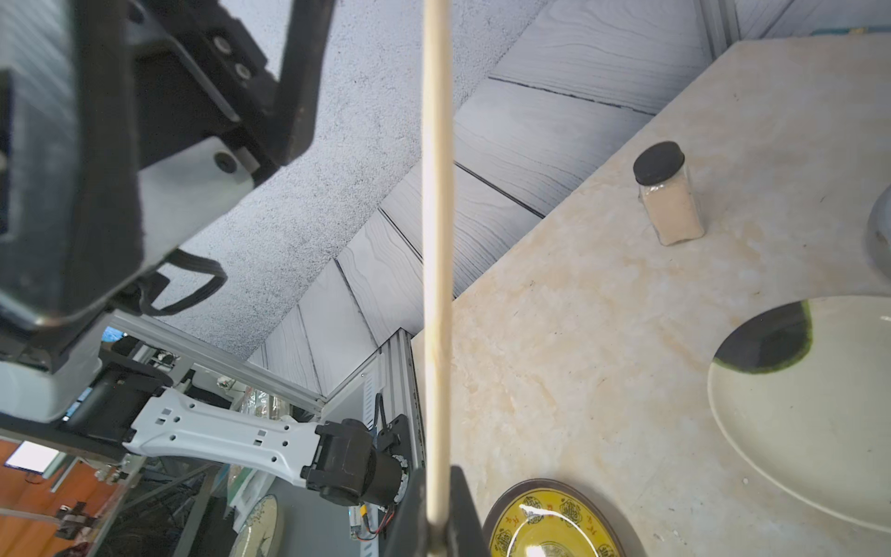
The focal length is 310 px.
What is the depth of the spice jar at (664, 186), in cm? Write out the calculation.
Actual size ≈ 10.7 cm
Edges: (653, 144), (679, 240)
Size in pixels = √((679 - 653)² + (240 - 144)²) = 99 px
Depth = focal length × actual size / size in pixels = 310 × 10.7 / 99 = 33.5 cm
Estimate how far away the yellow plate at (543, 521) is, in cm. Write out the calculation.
Actual size ≈ 12.0 cm
Edges: (487, 518), (603, 518)
Size in pixels = 603 - 487 = 116 px
Depth = focal length × actual size / size in pixels = 310 × 12.0 / 116 = 32.1 cm
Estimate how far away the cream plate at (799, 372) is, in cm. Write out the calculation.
Actual size ≈ 14.0 cm
Edges: (799, 302), (799, 497)
Size in pixels = 497 - 302 = 195 px
Depth = focal length × actual size / size in pixels = 310 × 14.0 / 195 = 22.3 cm
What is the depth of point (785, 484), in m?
0.215
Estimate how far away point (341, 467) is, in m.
0.376
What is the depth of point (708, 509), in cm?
24.2
